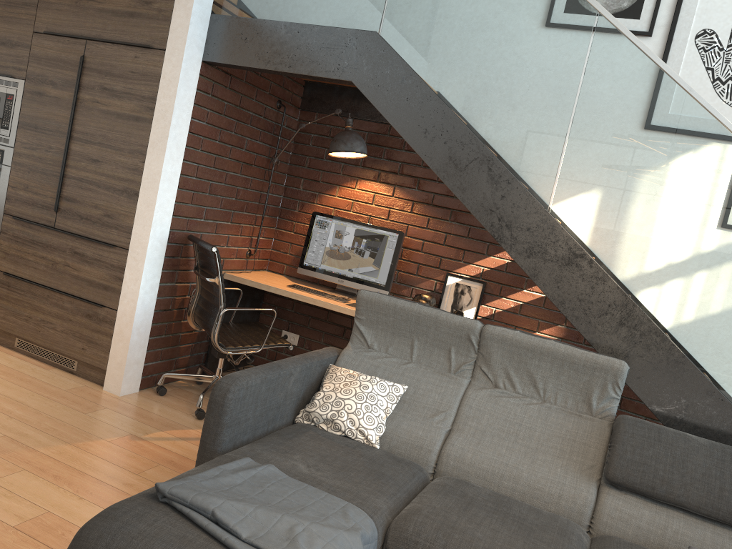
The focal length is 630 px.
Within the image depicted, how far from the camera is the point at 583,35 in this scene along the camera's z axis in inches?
115

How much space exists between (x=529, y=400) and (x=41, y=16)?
3.65m

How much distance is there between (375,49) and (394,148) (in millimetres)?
1288

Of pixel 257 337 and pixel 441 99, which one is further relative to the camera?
pixel 257 337

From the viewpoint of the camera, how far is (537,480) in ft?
8.41

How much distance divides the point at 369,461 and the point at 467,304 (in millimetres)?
1976

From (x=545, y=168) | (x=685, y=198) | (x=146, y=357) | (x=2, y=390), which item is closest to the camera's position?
(x=685, y=198)

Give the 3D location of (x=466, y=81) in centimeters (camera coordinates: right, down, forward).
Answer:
(49, -95, 312)

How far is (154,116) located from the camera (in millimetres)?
3593

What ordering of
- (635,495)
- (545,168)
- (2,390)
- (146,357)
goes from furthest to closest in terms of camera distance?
1. (146,357)
2. (2,390)
3. (545,168)
4. (635,495)

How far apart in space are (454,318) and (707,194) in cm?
121

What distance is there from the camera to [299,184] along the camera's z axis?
4.78 meters

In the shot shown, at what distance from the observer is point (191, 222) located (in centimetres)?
393

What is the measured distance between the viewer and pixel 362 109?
15.0 feet

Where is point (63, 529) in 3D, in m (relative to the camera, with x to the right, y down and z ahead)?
(-1.10, 0.93, 2.31)

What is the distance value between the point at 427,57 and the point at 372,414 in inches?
70.1

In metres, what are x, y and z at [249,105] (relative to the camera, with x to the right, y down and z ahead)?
(-0.77, -1.11, 4.17)

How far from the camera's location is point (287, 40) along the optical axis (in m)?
3.45

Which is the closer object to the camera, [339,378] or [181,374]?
[339,378]

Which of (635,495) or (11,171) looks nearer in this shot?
(635,495)

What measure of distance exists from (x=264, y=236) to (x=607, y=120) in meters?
2.66

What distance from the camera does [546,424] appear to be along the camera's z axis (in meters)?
2.75

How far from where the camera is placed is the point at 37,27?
3.93 m
